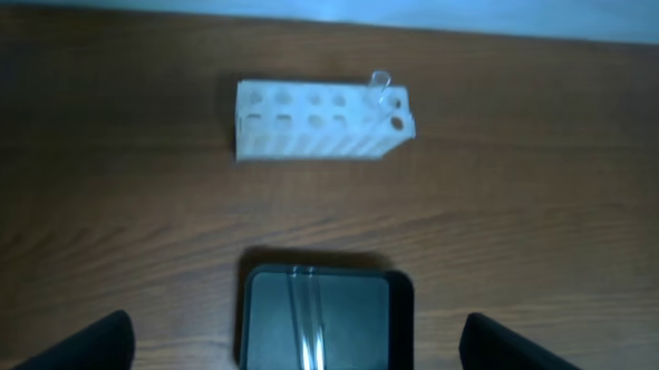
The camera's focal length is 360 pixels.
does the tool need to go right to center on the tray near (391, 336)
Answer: Yes
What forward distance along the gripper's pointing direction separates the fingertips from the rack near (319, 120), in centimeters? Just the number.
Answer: 28.8
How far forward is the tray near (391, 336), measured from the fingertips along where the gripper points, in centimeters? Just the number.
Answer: 23.9
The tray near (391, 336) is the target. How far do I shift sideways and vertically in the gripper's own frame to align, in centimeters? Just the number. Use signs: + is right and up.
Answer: [9.7, -25.1]
